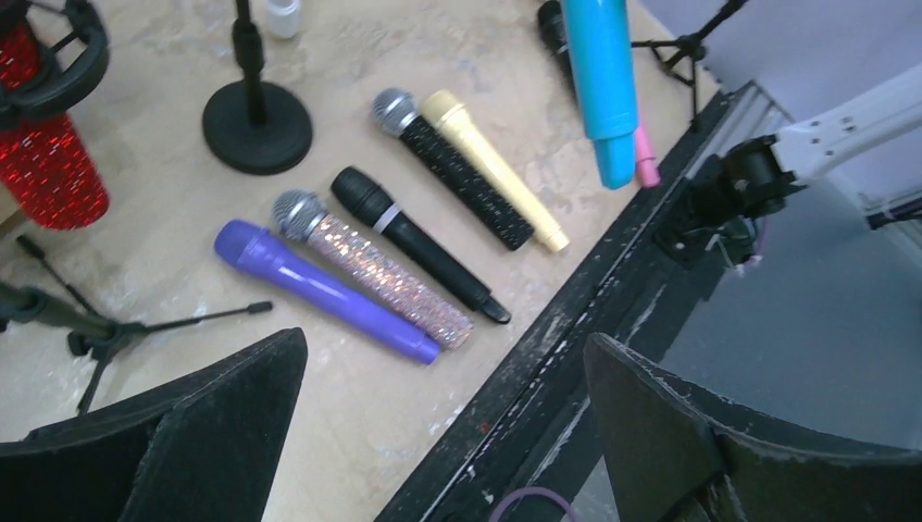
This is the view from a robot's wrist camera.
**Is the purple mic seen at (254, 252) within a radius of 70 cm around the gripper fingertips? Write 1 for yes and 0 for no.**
1

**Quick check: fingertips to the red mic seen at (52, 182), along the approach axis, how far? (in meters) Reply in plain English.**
The forward offset of the red mic seen at (52, 182) from the gripper's fingertips along the gripper's pointing direction is 0.108 m.

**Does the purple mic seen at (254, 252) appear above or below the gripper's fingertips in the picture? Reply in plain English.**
The purple mic seen at (254, 252) appears above the gripper's fingertips in the picture.

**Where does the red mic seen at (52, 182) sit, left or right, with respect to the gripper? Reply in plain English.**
Horizontally, the red mic seen at (52, 182) is offset from the gripper to the left.

